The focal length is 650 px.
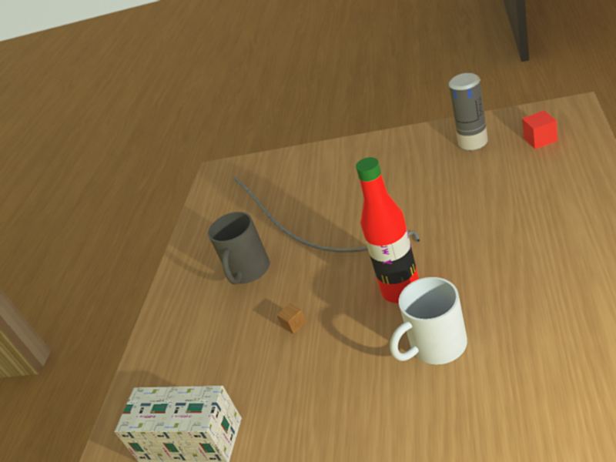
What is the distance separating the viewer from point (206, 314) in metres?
1.060

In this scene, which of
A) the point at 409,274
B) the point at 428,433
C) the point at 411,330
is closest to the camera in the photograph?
the point at 428,433

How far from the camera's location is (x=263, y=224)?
1204 millimetres

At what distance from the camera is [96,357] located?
7.437ft

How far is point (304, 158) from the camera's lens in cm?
133.9

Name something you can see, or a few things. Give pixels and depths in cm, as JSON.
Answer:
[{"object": "can", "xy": [468, 111], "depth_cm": 114.2}, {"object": "block", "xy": [291, 318], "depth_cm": 96.0}, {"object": "mug", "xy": [239, 249], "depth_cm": 104.8}, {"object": "box", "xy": [179, 424], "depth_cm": 80.8}]

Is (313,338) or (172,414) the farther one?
(313,338)

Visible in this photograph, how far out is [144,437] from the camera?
826mm

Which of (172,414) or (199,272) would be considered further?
(199,272)

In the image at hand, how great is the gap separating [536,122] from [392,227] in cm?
42.6

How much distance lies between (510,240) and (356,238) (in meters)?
0.248

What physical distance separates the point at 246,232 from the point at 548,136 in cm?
55.2

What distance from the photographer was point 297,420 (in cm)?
85.5

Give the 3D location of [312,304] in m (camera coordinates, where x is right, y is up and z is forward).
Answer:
(0.007, -0.113, 1.010)

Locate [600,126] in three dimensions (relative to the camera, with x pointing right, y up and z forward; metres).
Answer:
(0.512, 0.183, 1.147)

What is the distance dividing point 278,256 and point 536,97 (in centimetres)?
199.4

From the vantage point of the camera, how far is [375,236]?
34.84 inches

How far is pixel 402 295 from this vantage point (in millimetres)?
852
